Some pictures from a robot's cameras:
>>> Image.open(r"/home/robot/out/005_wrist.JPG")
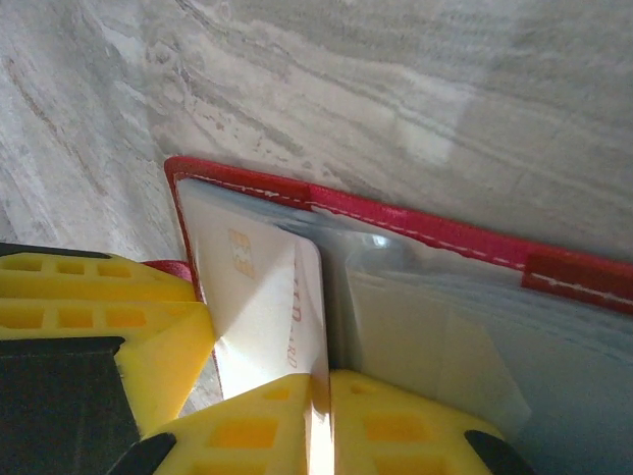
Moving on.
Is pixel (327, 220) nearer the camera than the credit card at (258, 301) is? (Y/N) Y
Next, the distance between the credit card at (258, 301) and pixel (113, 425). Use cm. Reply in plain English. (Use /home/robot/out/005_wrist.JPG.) They're about 4.7 cm apart.
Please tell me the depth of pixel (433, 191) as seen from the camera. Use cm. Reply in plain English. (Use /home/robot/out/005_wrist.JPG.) It's 6.3 cm away.
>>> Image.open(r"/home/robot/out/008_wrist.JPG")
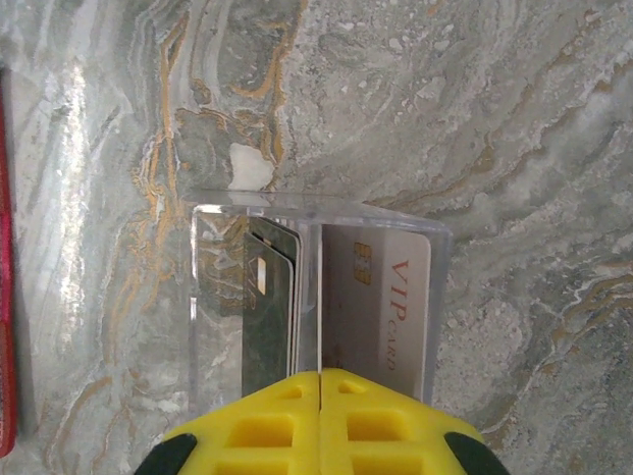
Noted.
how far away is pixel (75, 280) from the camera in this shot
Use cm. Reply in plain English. Roughly 15.9 cm from the viewpoint.
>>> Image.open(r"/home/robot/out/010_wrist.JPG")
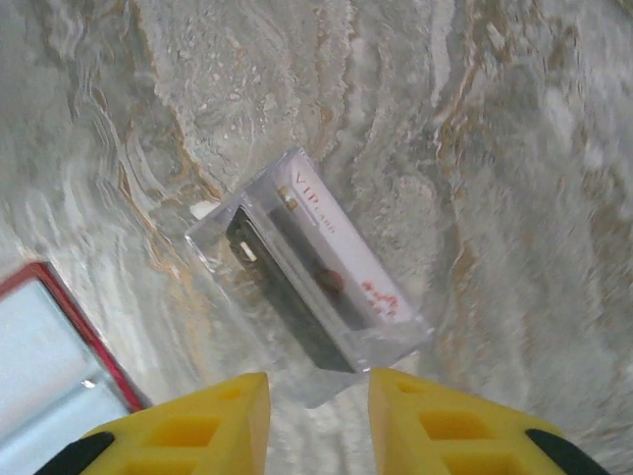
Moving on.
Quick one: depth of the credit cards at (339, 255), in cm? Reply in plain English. I'd say 18.4 cm.
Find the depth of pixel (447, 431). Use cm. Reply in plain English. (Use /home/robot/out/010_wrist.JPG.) Somewhere near 7.2 cm.
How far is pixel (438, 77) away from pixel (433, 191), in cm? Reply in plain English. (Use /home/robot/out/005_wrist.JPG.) The distance is about 1.7 cm.
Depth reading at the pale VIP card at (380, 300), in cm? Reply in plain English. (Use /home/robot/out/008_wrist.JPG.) It's roughly 10.2 cm from the lens.
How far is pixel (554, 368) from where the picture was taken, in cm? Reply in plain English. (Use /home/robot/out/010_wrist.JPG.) It's about 23.6 cm away.
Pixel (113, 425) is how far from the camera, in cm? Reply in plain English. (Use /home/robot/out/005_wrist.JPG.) It's 9.7 cm away.
